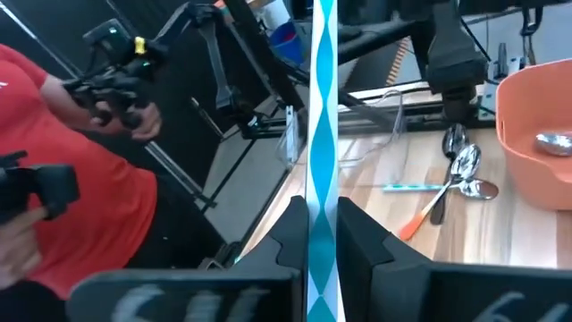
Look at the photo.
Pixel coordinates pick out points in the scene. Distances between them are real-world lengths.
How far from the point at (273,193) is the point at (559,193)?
~20.3 inches.
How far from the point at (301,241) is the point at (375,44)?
~38.3 inches.
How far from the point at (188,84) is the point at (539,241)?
~102.9 inches.
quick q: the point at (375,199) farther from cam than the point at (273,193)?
No.
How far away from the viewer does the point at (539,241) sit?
~14.5 inches.
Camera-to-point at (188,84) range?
~100.2 inches.
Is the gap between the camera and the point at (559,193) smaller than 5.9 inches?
No.
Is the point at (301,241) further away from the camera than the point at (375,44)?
No.
